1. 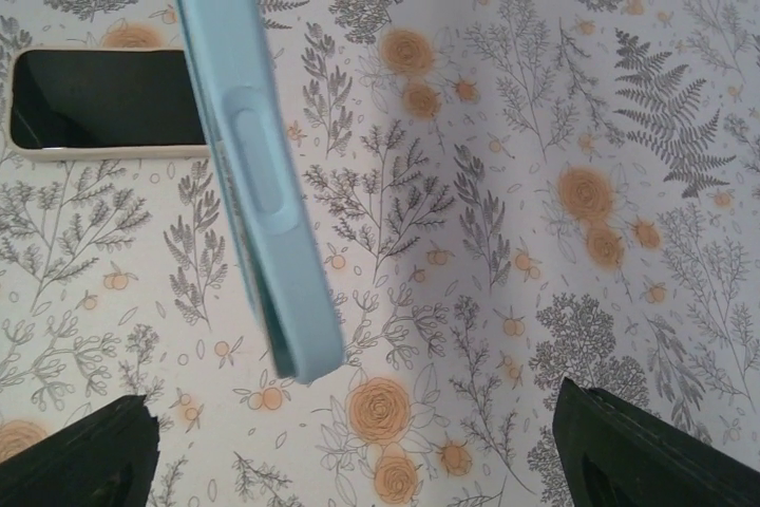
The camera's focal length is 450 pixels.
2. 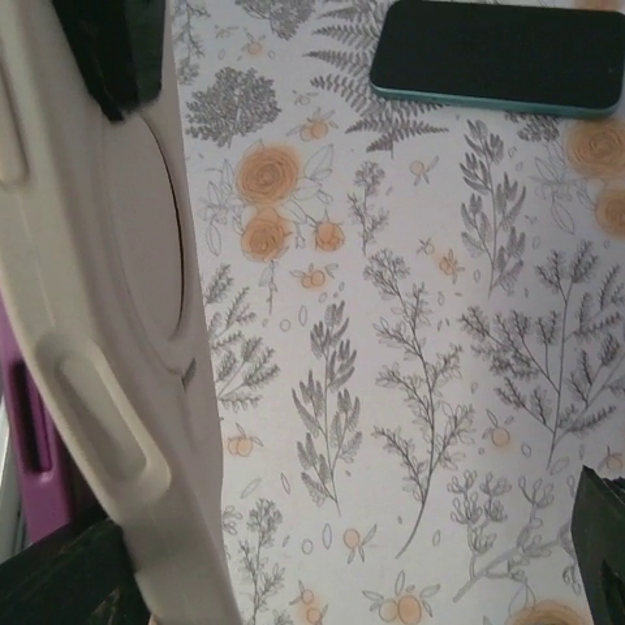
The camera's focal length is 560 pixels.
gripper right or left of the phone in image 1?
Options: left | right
right
